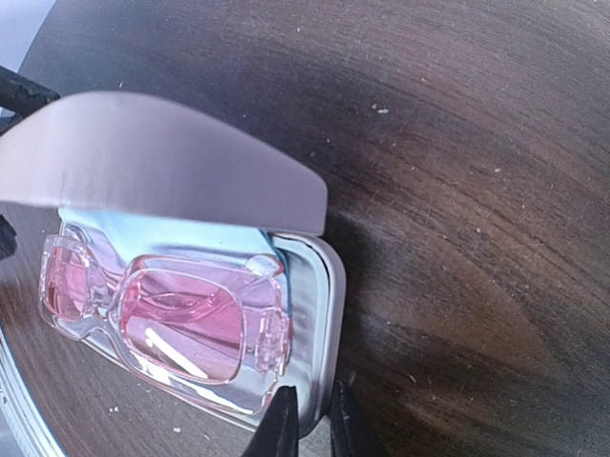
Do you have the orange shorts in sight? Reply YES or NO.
NO
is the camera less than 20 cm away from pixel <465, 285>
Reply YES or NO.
YES
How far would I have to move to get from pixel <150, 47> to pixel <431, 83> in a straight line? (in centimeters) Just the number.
16.1
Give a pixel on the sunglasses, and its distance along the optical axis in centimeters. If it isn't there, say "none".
<162, 319>, 10.6 cm
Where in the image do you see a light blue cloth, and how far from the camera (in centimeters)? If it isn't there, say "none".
<167, 233>, 10.2 cm
